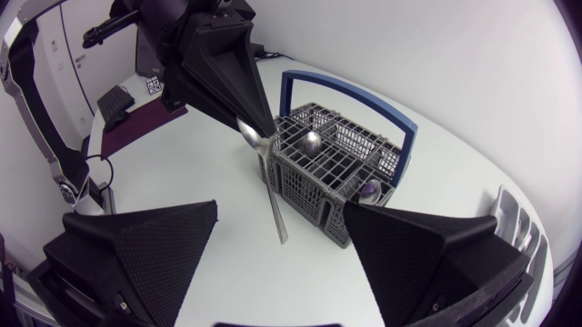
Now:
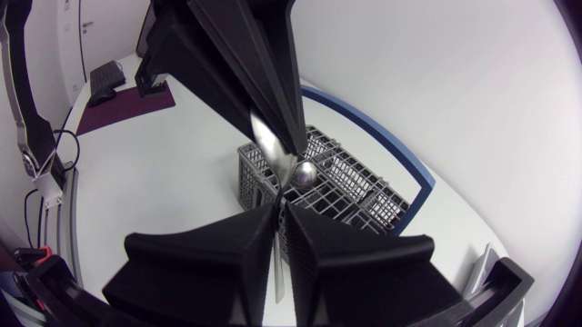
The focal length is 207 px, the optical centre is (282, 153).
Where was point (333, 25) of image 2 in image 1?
[315, 7]
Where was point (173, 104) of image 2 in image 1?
[185, 111]
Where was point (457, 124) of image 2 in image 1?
[451, 76]
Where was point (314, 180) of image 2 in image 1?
[320, 146]
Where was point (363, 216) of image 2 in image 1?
[367, 168]
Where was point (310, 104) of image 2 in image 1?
[311, 84]
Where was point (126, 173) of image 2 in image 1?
[158, 179]
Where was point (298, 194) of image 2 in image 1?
[309, 159]
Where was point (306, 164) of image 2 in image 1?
[311, 135]
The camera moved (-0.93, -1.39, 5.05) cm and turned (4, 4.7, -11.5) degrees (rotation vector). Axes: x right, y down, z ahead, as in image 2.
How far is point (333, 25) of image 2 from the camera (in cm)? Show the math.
In image 1: (315, 7)
Lens distortion: too large to triangulate
Estimated depth ≈ 68.0 cm
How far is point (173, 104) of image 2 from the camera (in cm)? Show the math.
In image 1: (185, 111)
Lens distortion: too large to triangulate
Estimated depth ≈ 56.1 cm
